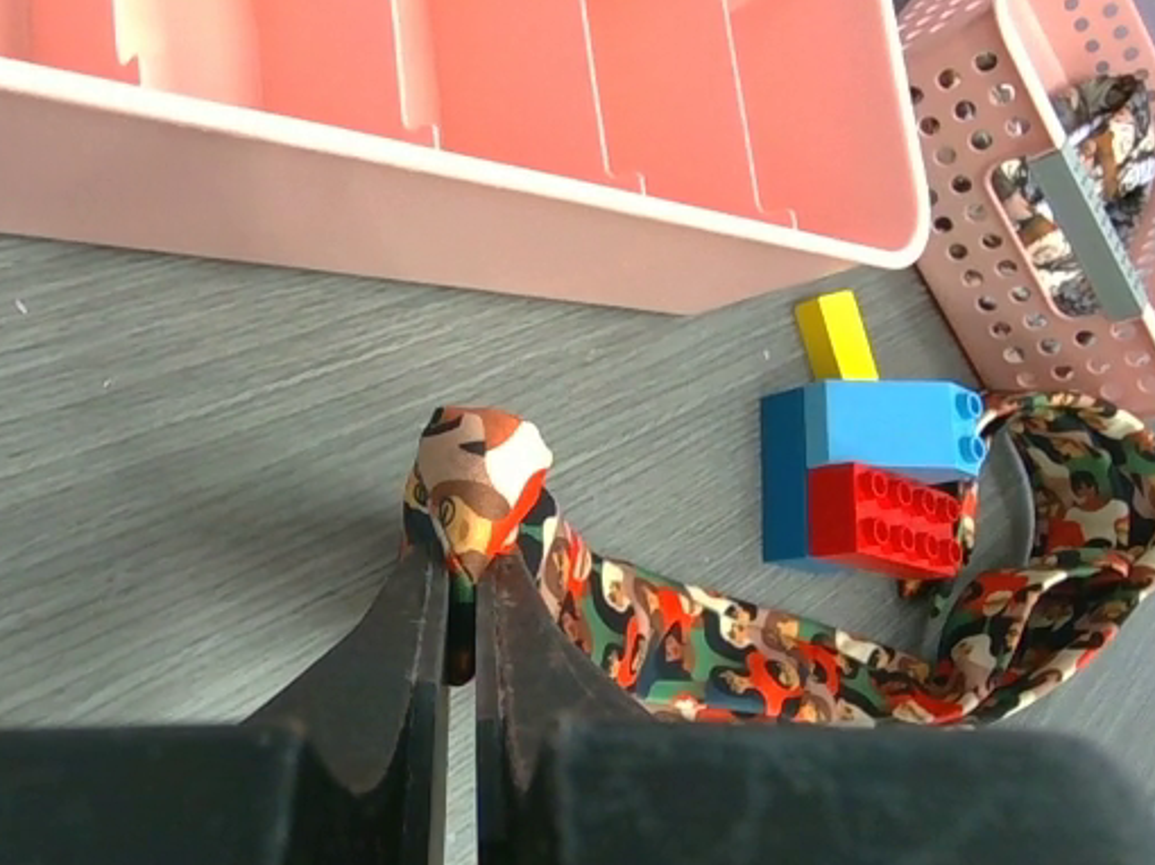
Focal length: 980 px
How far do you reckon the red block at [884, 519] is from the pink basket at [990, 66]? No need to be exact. about 19 cm
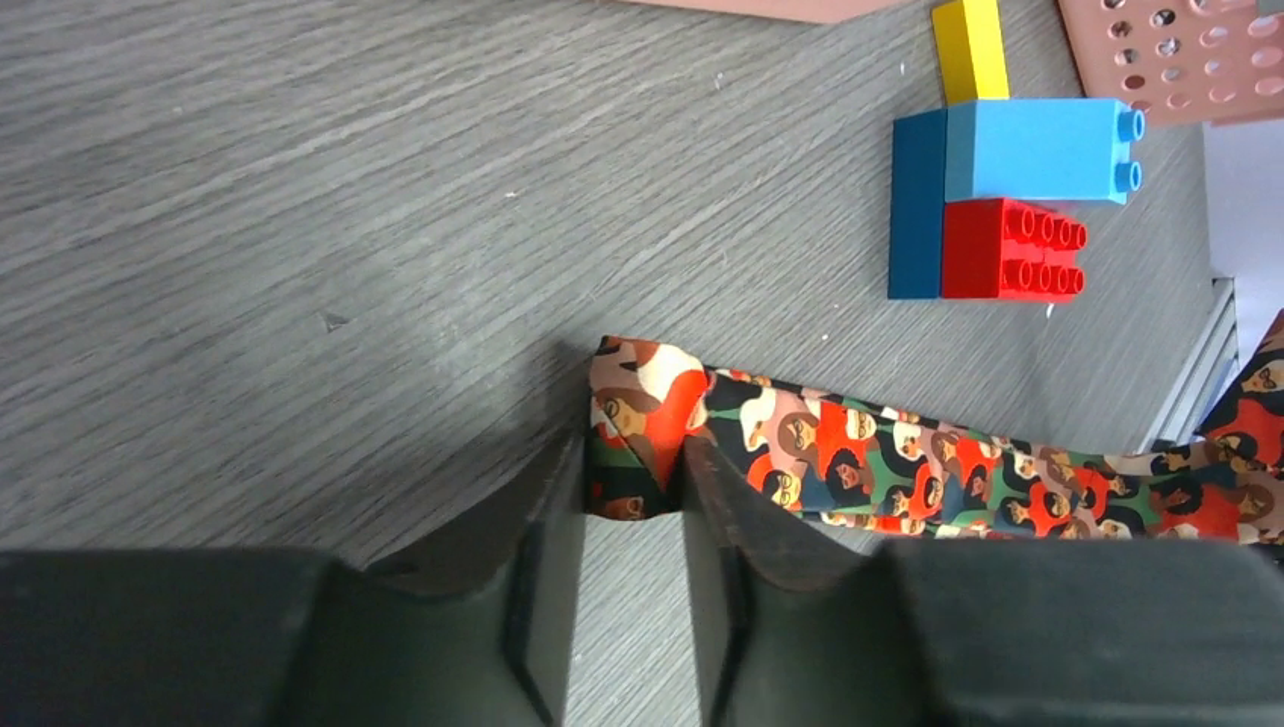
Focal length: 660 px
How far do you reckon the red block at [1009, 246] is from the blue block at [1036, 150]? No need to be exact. about 3 cm
